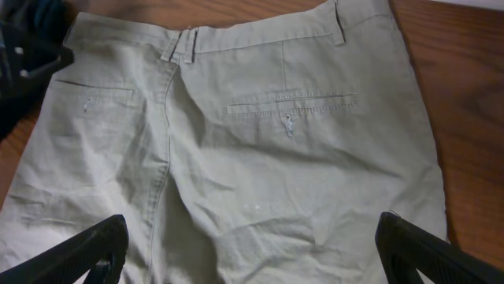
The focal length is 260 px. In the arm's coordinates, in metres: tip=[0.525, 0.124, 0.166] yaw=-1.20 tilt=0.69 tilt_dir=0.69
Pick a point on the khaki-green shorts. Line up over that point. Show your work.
Khaki-green shorts: at (239, 134)
Where the gripper would land: (292, 212)
Gap right in the picture ≈ -0.057 m
Gap up in the picture ≈ 0.082 m
Picture right, in the arm's axes = (cos(yaw), sin(yaw)) = (cos(-1.20), sin(-1.20)) = (0.362, -0.932)
Picture up, in the arm's axes = (-sin(yaw), cos(yaw)) = (0.932, 0.362)
Move = gap right × picture right + gap up × picture up = -0.057 × (0.362, -0.932) + 0.082 × (0.932, 0.362) = (0.056, 0.083) m
Target = tip + move = (0.525, 0.124) + (0.056, 0.083) = (0.581, 0.207) m
Length of the move = √(0.056² + 0.083²) = 0.100 m
Lined up to begin with (within 0.02 m)? 0.100 ≥ 0.02, so no
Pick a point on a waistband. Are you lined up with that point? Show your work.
Waistband: at (313, 23)
Where the gripper would land: (292, 212)
Gap right in the picture ≈ 0.030 m
Gap up in the picture ≈ 0.204 m
Picture right, in the arm's axes = (cos(yaw), sin(yaw)) = (cos(-1.20), sin(-1.20)) = (0.362, -0.932)
Picture up, in the arm's axes = (-sin(yaw), cos(yaw)) = (0.932, 0.362)
Move = gap right × picture right + gap up × picture up = 0.030 × (0.362, -0.932) + 0.204 × (0.932, 0.362) = (0.201, 0.046) m
Target = tip + move = (0.525, 0.124) + (0.201, 0.046) = (0.726, 0.170) m
Length of the move = √(0.201² + 0.046²) = 0.206 m
Lined up (within 0.02 m)? 0.206 ≥ 0.02, so no
